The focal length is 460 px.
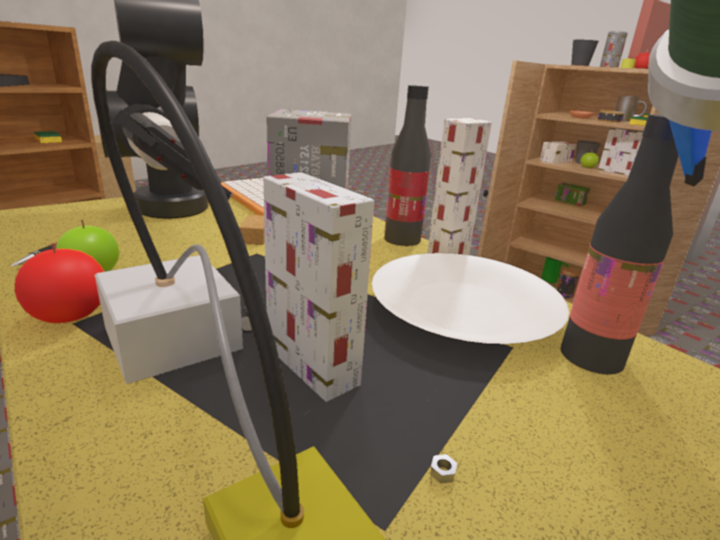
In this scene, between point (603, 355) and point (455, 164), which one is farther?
point (455, 164)

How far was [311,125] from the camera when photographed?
1.282 feet

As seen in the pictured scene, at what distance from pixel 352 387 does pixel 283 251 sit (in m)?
0.129

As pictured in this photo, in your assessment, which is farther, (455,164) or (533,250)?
(533,250)

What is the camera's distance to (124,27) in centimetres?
55.6

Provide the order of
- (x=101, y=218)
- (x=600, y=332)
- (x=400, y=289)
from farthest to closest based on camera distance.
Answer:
(x=101, y=218) > (x=400, y=289) > (x=600, y=332)

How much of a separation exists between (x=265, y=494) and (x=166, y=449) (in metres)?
0.099

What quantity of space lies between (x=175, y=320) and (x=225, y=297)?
1.79 inches

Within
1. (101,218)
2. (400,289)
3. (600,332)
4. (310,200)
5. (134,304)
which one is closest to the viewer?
(310,200)

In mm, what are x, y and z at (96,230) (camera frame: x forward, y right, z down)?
(534, -309, -46)

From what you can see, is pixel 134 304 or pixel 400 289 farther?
pixel 400 289

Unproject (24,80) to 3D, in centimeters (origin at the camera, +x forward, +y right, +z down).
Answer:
(153.1, -112.8, -63.8)

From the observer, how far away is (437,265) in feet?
1.991

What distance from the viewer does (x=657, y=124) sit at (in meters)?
0.359

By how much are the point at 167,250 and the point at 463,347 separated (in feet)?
1.403

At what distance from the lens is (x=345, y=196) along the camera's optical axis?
0.330 m

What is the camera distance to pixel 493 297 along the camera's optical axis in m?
0.557

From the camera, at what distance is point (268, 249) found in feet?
1.283

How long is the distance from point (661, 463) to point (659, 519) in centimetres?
5.5

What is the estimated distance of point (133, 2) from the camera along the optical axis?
0.555m

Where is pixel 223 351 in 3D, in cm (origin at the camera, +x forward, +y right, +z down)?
(27.1, -8.1, 4.8)

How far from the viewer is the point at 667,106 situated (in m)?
0.249

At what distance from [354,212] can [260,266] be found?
0.318 m
